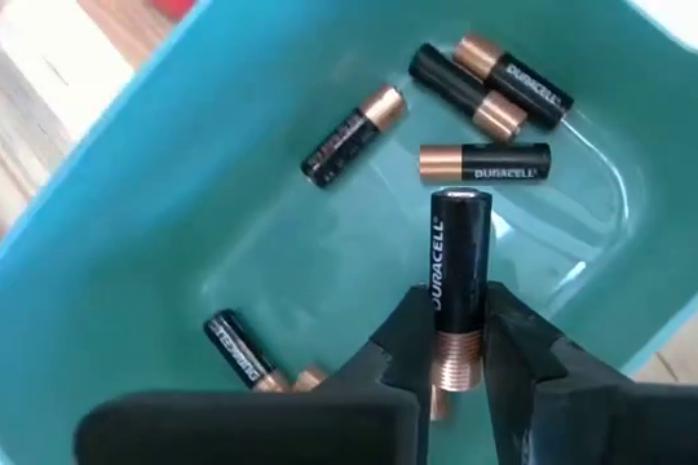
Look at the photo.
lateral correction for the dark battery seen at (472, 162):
right
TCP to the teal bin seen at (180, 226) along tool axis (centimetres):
4.9
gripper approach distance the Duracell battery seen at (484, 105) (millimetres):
68
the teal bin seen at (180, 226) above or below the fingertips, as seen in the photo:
above
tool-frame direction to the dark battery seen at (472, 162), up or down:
up
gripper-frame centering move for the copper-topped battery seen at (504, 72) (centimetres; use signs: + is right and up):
[2.7, 5.8]
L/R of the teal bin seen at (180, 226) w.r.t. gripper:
left
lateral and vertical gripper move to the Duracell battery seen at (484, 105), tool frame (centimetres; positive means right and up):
[2.0, 4.6]
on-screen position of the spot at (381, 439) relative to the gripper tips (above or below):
below
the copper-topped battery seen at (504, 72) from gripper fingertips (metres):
0.095
